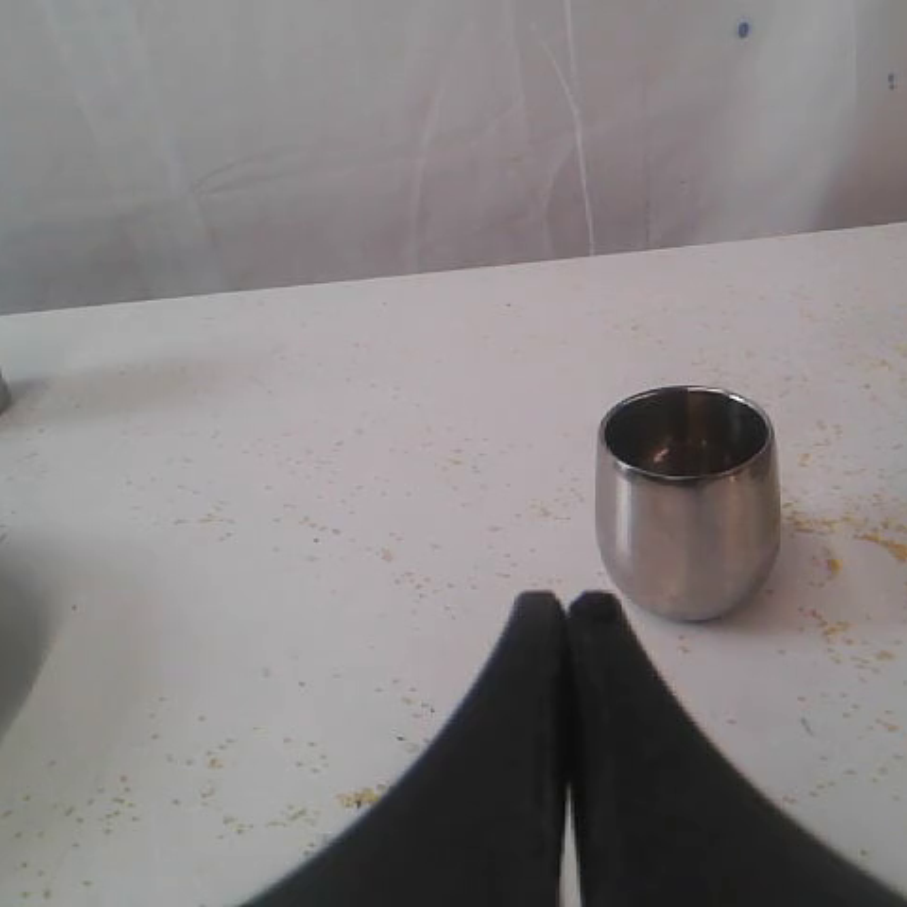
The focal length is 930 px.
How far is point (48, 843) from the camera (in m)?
0.305
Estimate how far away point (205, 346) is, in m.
0.646
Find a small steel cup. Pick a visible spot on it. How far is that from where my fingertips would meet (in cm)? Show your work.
Where the fingertips would meet: pixel (566, 659), depth ≈ 12.0 cm
Small steel cup: pixel (688, 462), depth ≈ 39.2 cm
Forward = object depth − fingertip depth = 39.2 − 12.0 = 27.2 cm
Right of the fingertips ≈ 5.6 cm
Down from the fingertips ≈ -1.1 cm
Distance = √(forward² + right² + down²) = √(27.2² + 5.6² + (-1.1)²) = 27.8 cm
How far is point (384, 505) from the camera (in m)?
0.454
